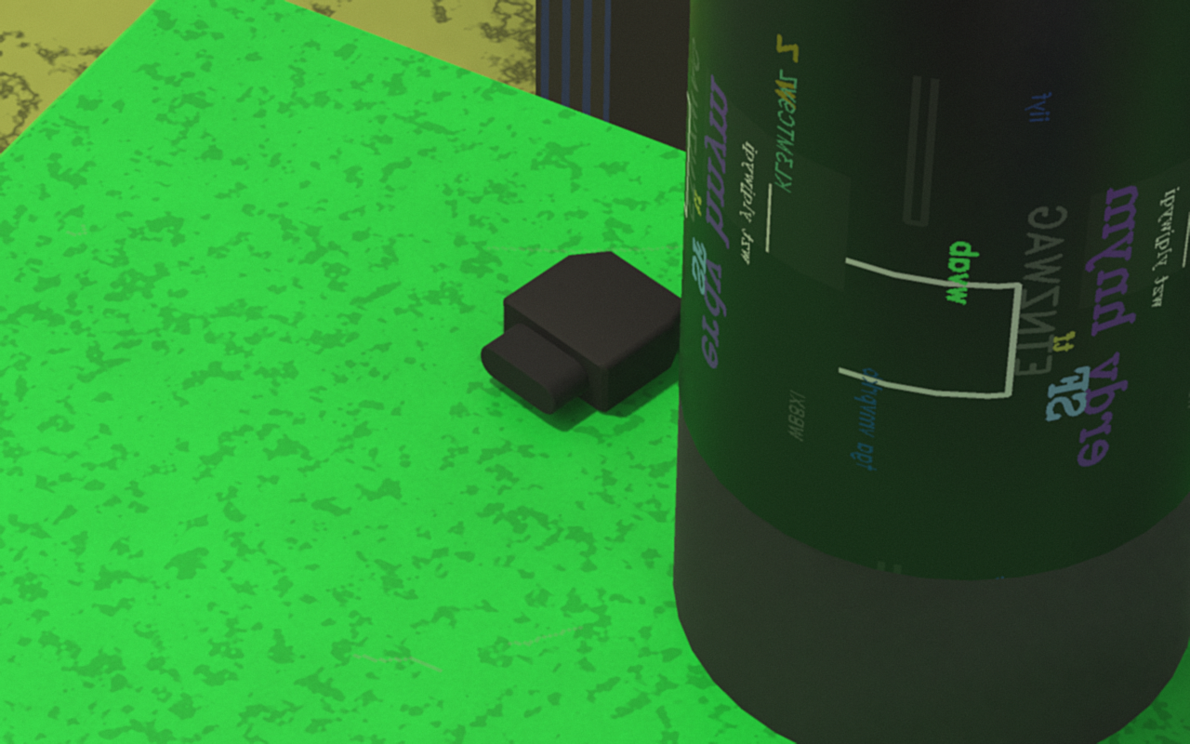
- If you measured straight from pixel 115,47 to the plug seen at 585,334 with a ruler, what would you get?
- 11.0 cm
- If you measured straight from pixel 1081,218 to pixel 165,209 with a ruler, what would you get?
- 20.2 cm
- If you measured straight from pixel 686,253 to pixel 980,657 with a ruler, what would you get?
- 6.8 cm
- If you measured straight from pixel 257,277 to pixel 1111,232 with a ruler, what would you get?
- 18.3 cm
